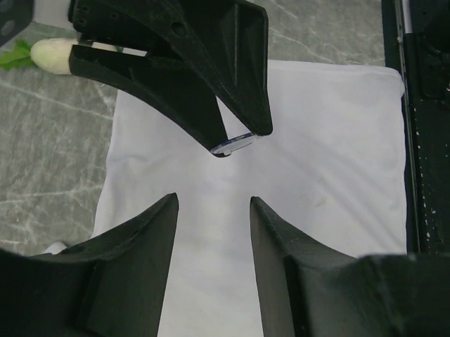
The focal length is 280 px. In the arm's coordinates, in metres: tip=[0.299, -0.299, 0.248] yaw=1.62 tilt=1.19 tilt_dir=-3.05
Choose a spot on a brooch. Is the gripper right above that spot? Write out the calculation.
Brooch: pixel (235, 144)
Where the gripper would land: (236, 236)
Error right in the image ≈ 0.011 m
Error up in the image ≈ 0.044 m
Image right, in the arm's axes = (cos(yaw), sin(yaw)) = (cos(1.62), sin(1.62)) = (-0.049, 0.999)
Image up, in the arm's axes = (-sin(yaw), cos(yaw)) = (-0.999, -0.049)
Move = error right × image right + error up × image up = 0.011 × (-0.049, 0.999) + 0.044 × (-0.999, -0.049) = (-0.044, 0.009) m
Goal = tip + move = (0.299, -0.299) + (-0.044, 0.009) = (0.255, -0.290) m
Distance to move = √((-0.044)² + 0.009²) = 0.045 m
Lined up (within 0.02 m)? 0.045 ≥ 0.02, so no
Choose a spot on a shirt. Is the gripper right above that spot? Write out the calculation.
Shirt: pixel (316, 176)
Where the gripper would land: (236, 236)
Error right in the image ≈ 0.111 m
Error up in the image ≈ 0.081 m
Image right, in the arm's axes = (cos(yaw), sin(yaw)) = (cos(1.62), sin(1.62)) = (-0.049, 0.999)
Image up, in the arm's axes = (-sin(yaw), cos(yaw)) = (-0.999, -0.049)
Move = error right × image right + error up × image up = 0.111 × (-0.049, 0.999) + 0.081 × (-0.999, -0.049) = (-0.086, 0.107) m
Goal = tip + move = (0.299, -0.299) + (-0.086, 0.107) = (0.213, -0.192) m
Distance to move = √((-0.086)² + 0.107²) = 0.137 m
Lined up (within 0.02 m)? 0.137 ≥ 0.02, so no
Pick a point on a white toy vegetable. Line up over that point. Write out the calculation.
White toy vegetable: pixel (53, 55)
Where the gripper would land: (236, 236)
Error right in the image ≈ -0.275 m
Error up in the image ≈ 0.259 m
Image right, in the arm's axes = (cos(yaw), sin(yaw)) = (cos(1.62), sin(1.62)) = (-0.049, 0.999)
Image up, in the arm's axes = (-sin(yaw), cos(yaw)) = (-0.999, -0.049)
Move = error right × image right + error up × image up = -0.275 × (-0.049, 0.999) + 0.259 × (-0.999, -0.049) = (-0.245, -0.287) m
Goal = tip + move = (0.299, -0.299) + (-0.245, -0.287) = (0.054, -0.586) m
Distance to move = √((-0.245)² + (-0.287)²) = 0.377 m
Already lined up (within 0.02 m)? 0.377 ≥ 0.02, so no
